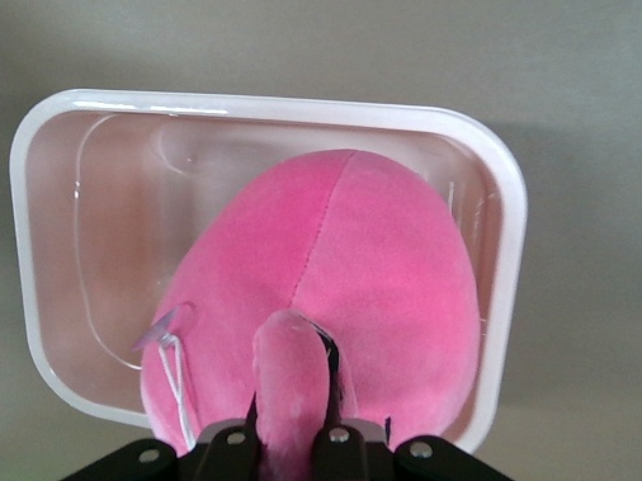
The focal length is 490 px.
What's the range from the camera to the point at <443, 435>, in cm? Just the number.
Answer:
31.4
need distance the toy at <354, 254> to the point at <406, 375>
[cm] Just the number.
Answer:
4.6
Can you tell how far the point at <563, 212> is from the camera, in cm? Just the number.
Answer:
39.5
Can the camera see the box right now?
Answer:
yes
